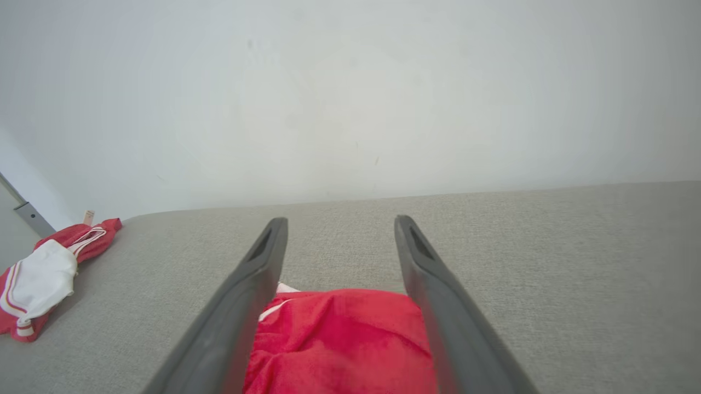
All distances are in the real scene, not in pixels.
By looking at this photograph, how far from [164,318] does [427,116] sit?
469mm

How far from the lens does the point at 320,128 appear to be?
518 mm

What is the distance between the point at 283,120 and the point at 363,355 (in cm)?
48.2

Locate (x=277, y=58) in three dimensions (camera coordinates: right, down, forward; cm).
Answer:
(-13.2, -28.0, 46.6)

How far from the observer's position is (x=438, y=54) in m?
0.407

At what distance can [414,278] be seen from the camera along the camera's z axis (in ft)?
0.280

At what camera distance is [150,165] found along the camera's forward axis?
68.2cm

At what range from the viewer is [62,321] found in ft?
1.004

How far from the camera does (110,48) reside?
52.8 centimetres

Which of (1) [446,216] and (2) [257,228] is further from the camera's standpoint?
(2) [257,228]

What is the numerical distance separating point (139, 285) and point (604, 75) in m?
0.697

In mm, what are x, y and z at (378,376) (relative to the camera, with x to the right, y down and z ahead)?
(14, 88, 146)

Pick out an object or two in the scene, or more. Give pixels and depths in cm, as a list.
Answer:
- red cloth (339, 339): 16.7 cm

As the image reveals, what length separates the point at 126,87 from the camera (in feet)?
1.871

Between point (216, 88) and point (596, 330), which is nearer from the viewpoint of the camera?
point (596, 330)

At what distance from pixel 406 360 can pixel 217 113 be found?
0.589 m

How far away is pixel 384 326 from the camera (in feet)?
0.539

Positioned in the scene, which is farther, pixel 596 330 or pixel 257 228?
pixel 257 228
